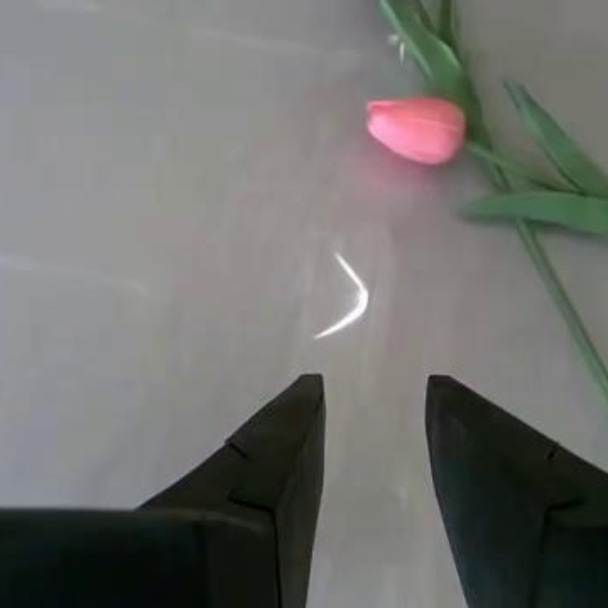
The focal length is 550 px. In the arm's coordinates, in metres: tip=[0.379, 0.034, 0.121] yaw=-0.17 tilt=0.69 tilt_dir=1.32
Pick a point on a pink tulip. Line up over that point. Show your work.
Pink tulip: pixel (418, 129)
Spot straight below the gripper: (336, 455)
Gap right in the image ~ 0.037 m
Gap up in the image ~ 0.144 m
Image right, in the arm's axes = (cos(yaw), sin(yaw)) = (cos(-0.17), sin(-0.17)) = (0.986, -0.169)
Image up, in the arm's axes = (-sin(yaw), cos(yaw)) = (0.169, 0.986)
Move = gap right * image right + gap up * image up = 0.037 * (0.986, -0.169) + 0.144 * (0.169, 0.986) = (0.061, 0.136) m
Goal = tip + move = (0.379, 0.034) + (0.061, 0.136) = (0.440, 0.170) m
Length of the move = sqrt(0.061**2 + 0.136**2) = 0.149 m
Lined up before moving (within 0.02 m)? 0.149 >= 0.02, so no
